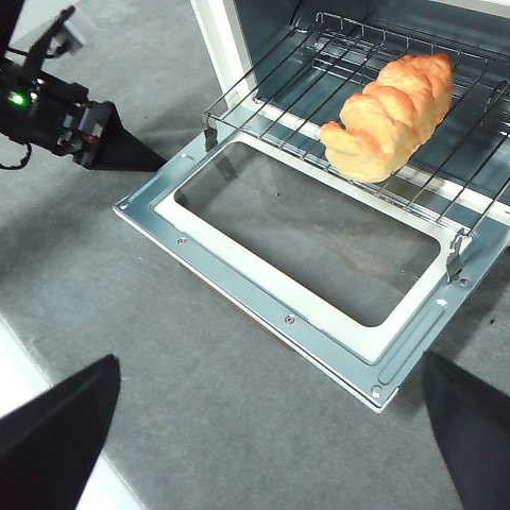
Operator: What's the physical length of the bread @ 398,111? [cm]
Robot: 11.1 centimeters
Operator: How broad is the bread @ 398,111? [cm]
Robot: 5.7 centimeters
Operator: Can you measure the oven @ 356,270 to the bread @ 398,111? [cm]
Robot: 13.5 centimeters
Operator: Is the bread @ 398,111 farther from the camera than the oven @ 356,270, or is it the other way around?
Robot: The oven
